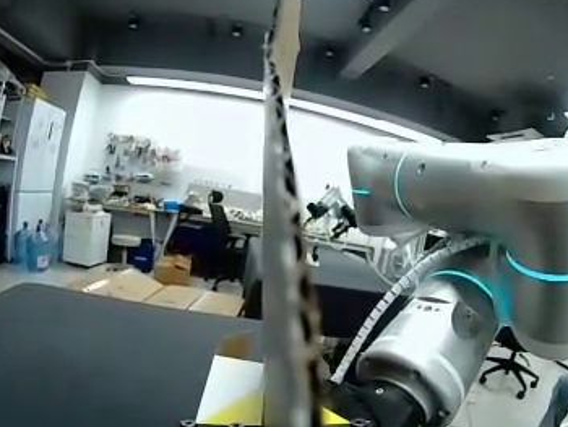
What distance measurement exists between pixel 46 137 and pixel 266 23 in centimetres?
313.3

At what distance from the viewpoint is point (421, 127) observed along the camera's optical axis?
484.7cm

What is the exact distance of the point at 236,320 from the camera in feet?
2.223

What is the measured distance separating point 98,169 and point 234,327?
4.902 m

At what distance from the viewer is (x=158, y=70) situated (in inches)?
171.69

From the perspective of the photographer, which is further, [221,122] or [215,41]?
[221,122]

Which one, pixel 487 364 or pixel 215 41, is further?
pixel 215 41

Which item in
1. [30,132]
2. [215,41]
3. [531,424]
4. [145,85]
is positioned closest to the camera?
[531,424]

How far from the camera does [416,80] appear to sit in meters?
4.739

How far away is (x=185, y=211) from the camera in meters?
4.342

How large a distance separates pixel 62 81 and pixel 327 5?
3697 mm

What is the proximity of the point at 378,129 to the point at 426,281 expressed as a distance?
5374mm

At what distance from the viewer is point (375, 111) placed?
185.94 inches

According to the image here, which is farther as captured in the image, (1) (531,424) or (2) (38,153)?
(2) (38,153)

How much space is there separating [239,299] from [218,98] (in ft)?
13.027

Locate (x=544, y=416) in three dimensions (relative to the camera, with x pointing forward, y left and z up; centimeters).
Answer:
(126.6, -151.8, -106.7)

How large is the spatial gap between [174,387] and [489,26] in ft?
13.010

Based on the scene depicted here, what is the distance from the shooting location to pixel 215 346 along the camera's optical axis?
532 mm

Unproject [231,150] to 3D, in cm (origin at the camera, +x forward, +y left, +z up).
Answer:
(493.6, 76.1, 94.0)

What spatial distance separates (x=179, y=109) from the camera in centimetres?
486.1

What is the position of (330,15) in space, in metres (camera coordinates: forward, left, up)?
(3.530, -0.544, 2.352)

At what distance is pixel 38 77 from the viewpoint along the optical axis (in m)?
3.941

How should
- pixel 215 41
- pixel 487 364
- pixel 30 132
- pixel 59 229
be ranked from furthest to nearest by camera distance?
pixel 215 41 → pixel 59 229 → pixel 30 132 → pixel 487 364
